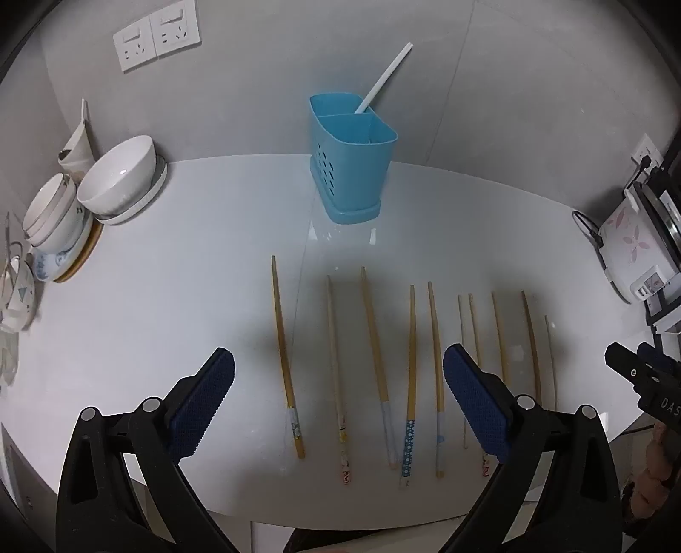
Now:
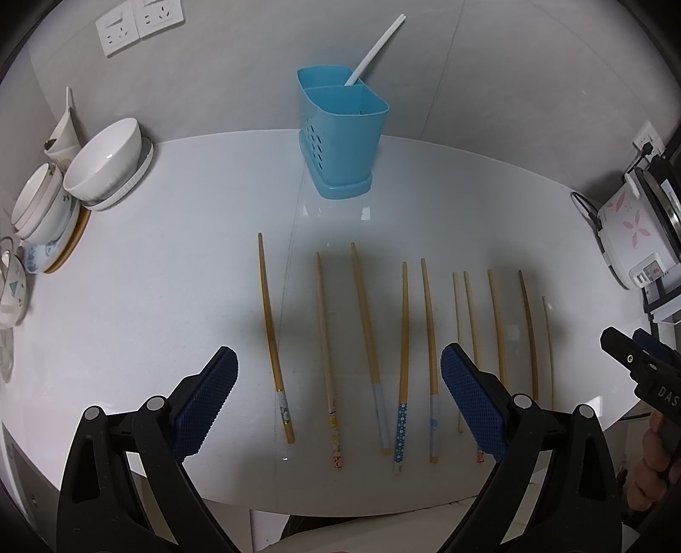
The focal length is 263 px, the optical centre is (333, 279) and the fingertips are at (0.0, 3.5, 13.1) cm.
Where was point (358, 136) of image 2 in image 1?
[368, 164]
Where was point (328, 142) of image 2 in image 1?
[339, 169]
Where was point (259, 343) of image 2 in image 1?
[271, 362]
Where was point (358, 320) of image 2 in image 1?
[367, 341]
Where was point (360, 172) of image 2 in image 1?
[369, 198]
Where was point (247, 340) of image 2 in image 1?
[259, 359]
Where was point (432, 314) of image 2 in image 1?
[438, 335]
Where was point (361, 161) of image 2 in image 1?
[370, 187]
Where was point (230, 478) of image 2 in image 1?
[237, 491]
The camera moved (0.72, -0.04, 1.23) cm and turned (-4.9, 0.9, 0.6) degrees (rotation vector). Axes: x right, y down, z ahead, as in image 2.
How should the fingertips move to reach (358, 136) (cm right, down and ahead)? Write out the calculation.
Same point in image 1: (368, 164)
Lens distortion: too large to triangulate
Depth: about 25.7 cm
Right of the camera: about 2.7 cm
Down from the camera: about -15.6 cm
Offset = (right, down, depth) - fingertips = (2.7, -15.6, 25.7) - (0.0, 3.5, 13.1) = (2.7, -19.1, 12.6) cm
Between the fingers? no
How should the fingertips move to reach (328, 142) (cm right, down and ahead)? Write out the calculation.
Same point in image 1: (339, 169)
Lens distortion: too large to triangulate
Depth: about 27.3 cm
Right of the camera: about -0.6 cm
Down from the camera: about -15.7 cm
Offset = (right, down, depth) - fingertips = (-0.6, -15.7, 27.3) - (0.0, 3.5, 13.1) = (-0.6, -19.2, 14.2) cm
Between the fingers? no
